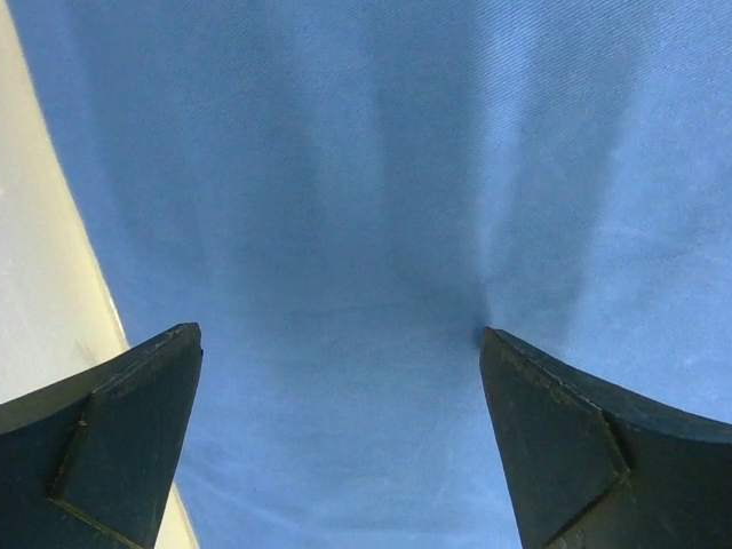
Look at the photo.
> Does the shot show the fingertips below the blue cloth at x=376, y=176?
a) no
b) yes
b) yes
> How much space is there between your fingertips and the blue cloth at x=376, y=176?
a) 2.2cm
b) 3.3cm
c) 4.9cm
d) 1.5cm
c) 4.9cm
